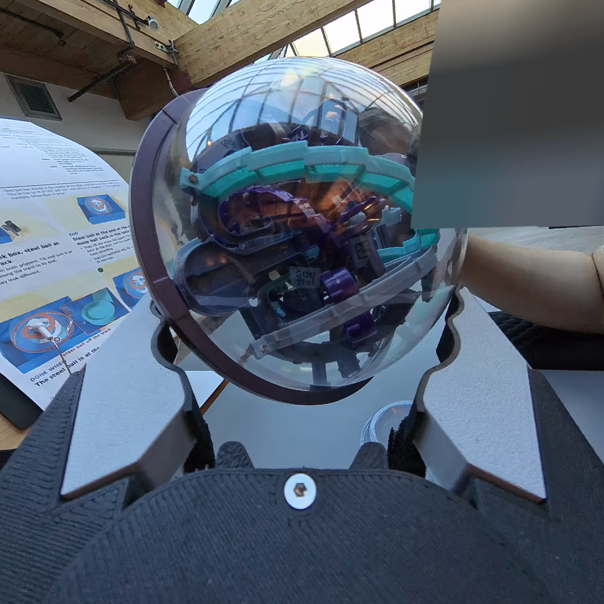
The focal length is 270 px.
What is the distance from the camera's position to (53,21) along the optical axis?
10.153 ft

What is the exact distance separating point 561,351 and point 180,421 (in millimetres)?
438

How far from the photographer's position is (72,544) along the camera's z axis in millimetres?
48

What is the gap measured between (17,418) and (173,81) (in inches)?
216.69

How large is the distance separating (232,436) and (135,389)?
0.346m

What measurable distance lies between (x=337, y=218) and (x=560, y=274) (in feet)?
1.186

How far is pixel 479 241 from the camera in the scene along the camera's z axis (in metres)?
0.331

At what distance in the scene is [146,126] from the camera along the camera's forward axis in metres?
5.017

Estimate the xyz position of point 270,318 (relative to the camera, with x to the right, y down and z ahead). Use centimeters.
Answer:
(-1.2, 0.6, 10.2)

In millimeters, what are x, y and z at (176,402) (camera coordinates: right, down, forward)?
(-32, 26, 72)

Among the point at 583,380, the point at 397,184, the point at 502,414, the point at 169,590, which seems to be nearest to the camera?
the point at 169,590

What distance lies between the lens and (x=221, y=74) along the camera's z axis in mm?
4058

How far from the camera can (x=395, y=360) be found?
0.390 feet

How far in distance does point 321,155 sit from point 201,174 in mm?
43

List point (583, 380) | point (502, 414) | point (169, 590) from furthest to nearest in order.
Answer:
point (583, 380) > point (502, 414) > point (169, 590)

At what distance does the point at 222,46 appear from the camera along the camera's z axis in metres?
3.831

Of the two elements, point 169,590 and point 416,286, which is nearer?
point 169,590

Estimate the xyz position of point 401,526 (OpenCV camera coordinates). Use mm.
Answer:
(17, 37, 46)

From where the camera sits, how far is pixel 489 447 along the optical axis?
60mm

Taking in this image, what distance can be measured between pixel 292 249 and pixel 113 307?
365 millimetres

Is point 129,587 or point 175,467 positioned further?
point 175,467

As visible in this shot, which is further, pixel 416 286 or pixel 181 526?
pixel 416 286

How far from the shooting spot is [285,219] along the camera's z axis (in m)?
0.100
